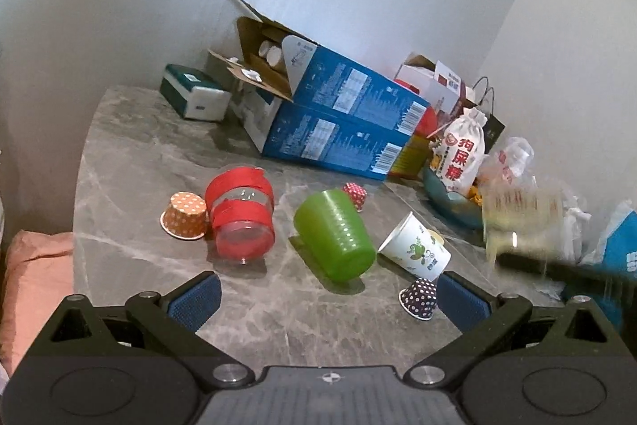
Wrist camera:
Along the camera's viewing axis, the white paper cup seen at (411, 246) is 39.0 cm out.
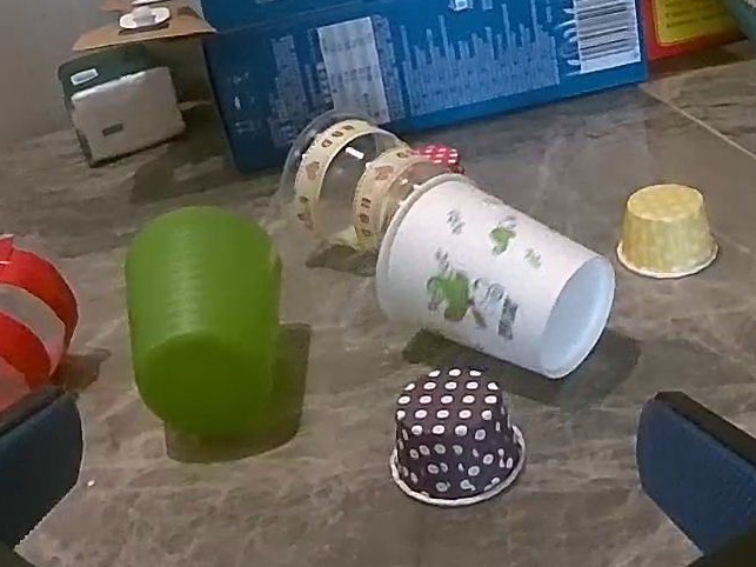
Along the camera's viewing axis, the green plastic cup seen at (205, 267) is 35.4 cm out.
